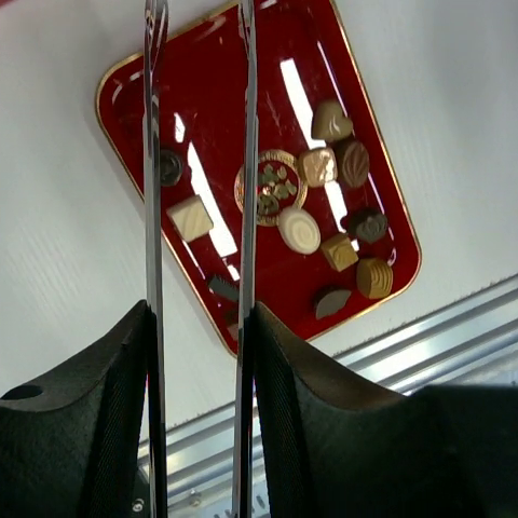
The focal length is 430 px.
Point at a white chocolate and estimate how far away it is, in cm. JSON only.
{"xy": [300, 232], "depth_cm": 31.0}
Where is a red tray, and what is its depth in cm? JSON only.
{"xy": [308, 69], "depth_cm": 29.0}
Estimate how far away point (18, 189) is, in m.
0.289
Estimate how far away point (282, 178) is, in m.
0.310
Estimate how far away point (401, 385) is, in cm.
38.4
